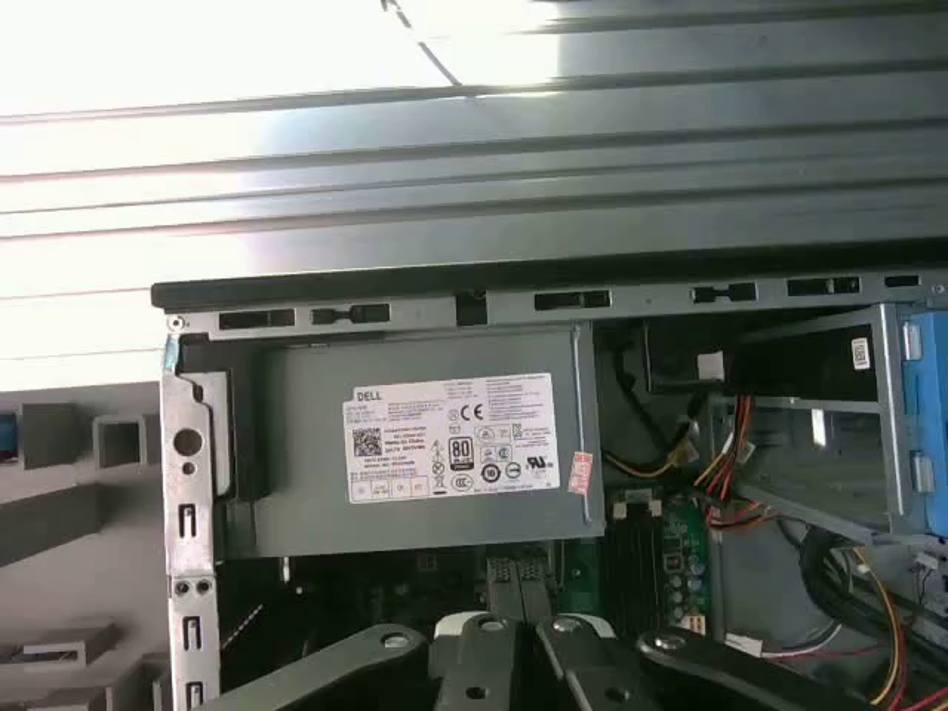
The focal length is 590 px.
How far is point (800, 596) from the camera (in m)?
0.367
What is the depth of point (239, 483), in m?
0.202
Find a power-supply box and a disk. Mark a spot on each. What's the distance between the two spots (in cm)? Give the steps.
Power-supply box: at (428, 443), depth ≈ 21.5 cm
Disk: at (930, 416), depth ≈ 20.8 cm
Gap across the image ≈ 18.1 cm
Depth gap = 21.5 - 20.8 = 0.7 cm
Total distance = √(gap across the image² + depth gap²) = √(18.1² + 0.7²) = 18.1 cm
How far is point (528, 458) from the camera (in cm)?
21.5
